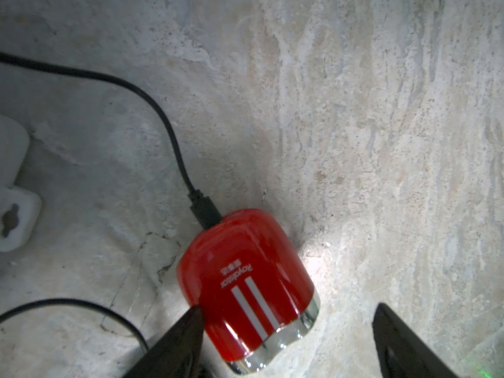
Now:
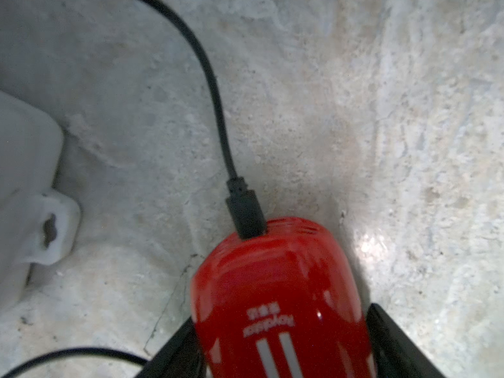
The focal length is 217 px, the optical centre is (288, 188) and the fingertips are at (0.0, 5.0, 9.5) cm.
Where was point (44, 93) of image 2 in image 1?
[12, 105]
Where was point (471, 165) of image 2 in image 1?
[342, 156]
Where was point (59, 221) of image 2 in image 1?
[22, 210]
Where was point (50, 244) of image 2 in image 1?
[10, 232]
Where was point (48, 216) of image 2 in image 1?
[10, 207]
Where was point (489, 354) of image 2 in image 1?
[372, 284]
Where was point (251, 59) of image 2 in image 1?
[191, 87]
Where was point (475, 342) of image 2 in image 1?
[362, 276]
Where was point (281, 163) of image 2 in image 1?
[217, 158]
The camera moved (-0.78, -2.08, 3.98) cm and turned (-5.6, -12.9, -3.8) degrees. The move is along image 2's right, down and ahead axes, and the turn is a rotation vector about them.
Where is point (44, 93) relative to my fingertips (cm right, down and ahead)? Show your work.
In image 1: (12, 105)
Lens distortion: small
With the camera's turn undone = (12, 105) rotated by (5.6, 12.9, 3.8) degrees = (110, 86)
Disparity in x = 110 − 44 = 66 px
Pixels from centre = 110 − 288 = -178 px
Depth = (focal length × move right − pixels from centre × move ahead) / disparity = (217 × (-0.78) − (-178) × 3.98) / 66 = (-169.26 − (-708.44)) / 66 = 539.18 / 66 = 8.2 cm
Right of the camera ≈ -9.2 cm
Down from the camera ≈ -3.4 cm
Offset = (right, down, depth) − fingertips = (-9.2, -3.4, 8.2) − (0.0, 5.0, 9.5) = (-9.2, -8.4, -1.3) cm
If I closed now, would that point be between the fingertips? no
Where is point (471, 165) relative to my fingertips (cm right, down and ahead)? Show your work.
In image 1: (342, 156)
Lens distortion: small
With the camera's turn undone = (342, 156) rotated by (5.6, 12.9, 3.8) degrees = (403, 136)
Disparity in x = 403 − 471 = -68 px
Pixels from centre = 403 − 288 = 115 px
Depth = (focal length × move right − pixels from centre × move ahead) / disparity = (217 × (-0.78) − 115 × 3.98) / (-68) = (-169.26 − 457.7) / (-68) = -626.96 / (-68) = 9.2 cm
Right of the camera = (x − centre x) × depth / focal length = (471 − 288) × 9.2 / 217 = 7.8 cm
Down from the camera = (y − centre y) × depth / focal length = (165 − 188) × 9.2 / 217 = -1.0 cm
Offset = (right, down, depth) − fingertips = (7.8, -1.0, 9.2) − (0.0, 5.0, 9.5) = (7.8, -6.0, -0.3) cm
If I closed now, would that point be between the fingertips? no
